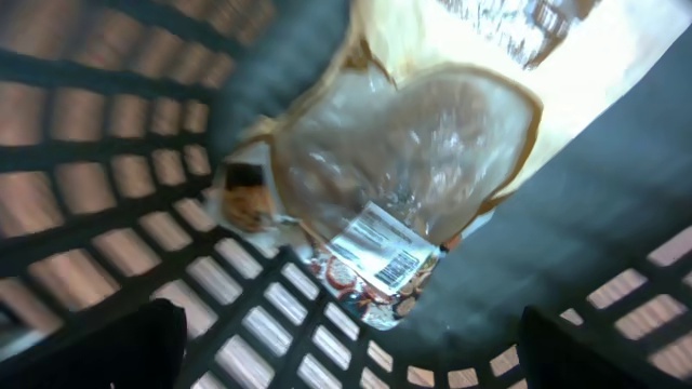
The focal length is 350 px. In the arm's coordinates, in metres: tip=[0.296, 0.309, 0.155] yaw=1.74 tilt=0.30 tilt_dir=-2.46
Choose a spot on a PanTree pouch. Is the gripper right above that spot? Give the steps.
PanTree pouch: at (467, 82)
Spot straight below the gripper: (375, 214)
Gap right in the image ≈ 0.048 m
Gap up in the image ≈ 0.075 m
Image right, in the arm's axes = (cos(yaw), sin(yaw)) = (cos(1.74), sin(1.74)) = (-0.168, 0.986)
Image up, in the arm's axes = (-sin(yaw), cos(yaw)) = (-0.986, -0.168)
Move = gap right × image right + gap up × image up = 0.048 × (-0.168, 0.986) + 0.075 × (-0.986, -0.168) = (-0.082, 0.035) m
New position = tip + move = (0.296, 0.309) + (-0.082, 0.035) = (0.214, 0.344) m
Length of the move = √((-0.082)² + 0.035²) = 0.089 m
Lined up (within 0.02 m)? 0.089 ≥ 0.02, so no
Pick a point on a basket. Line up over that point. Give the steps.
Basket: at (123, 119)
Spot straight below the gripper: (375, 214)
Gap right in the image ≈ -0.109 m
Gap up in the image ≈ 0.054 m
Image right, in the arm's axes = (cos(yaw), sin(yaw)) = (cos(1.74), sin(1.74)) = (-0.168, 0.986)
Image up, in the arm's axes = (-sin(yaw), cos(yaw)) = (-0.986, -0.168)
Move = gap right × image right + gap up × image up = -0.109 × (-0.168, 0.986) + 0.054 × (-0.986, -0.168) = (-0.035, -0.117) m
New position = tip + move = (0.296, 0.309) + (-0.035, -0.117) = (0.261, 0.192) m
Length of the move = √((-0.035)² + (-0.117)²) = 0.122 m
Already lined up (within 0.02 m)? 0.122 ≥ 0.02, so no
